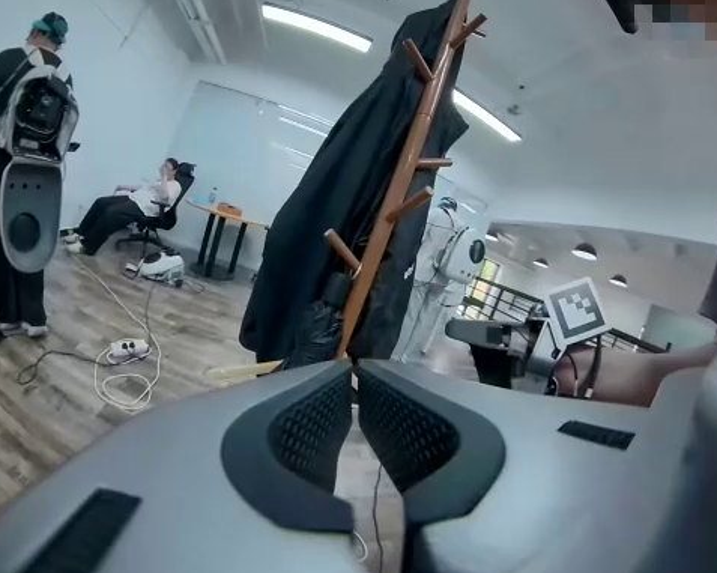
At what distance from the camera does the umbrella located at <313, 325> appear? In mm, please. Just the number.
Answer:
384
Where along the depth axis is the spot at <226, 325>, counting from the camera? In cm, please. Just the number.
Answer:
165.5
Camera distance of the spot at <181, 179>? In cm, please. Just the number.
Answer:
214.4
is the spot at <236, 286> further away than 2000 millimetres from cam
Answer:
yep
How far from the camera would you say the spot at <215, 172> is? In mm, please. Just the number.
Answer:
2546
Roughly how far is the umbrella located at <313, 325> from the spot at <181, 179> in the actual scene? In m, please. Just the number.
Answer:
3.038
